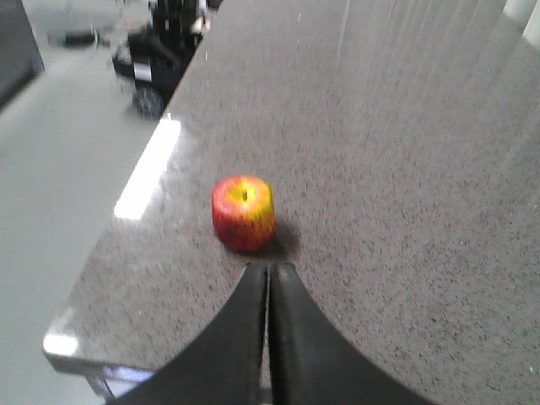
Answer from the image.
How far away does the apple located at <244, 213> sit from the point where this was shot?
~15.8 in
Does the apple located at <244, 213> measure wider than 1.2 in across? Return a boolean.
true
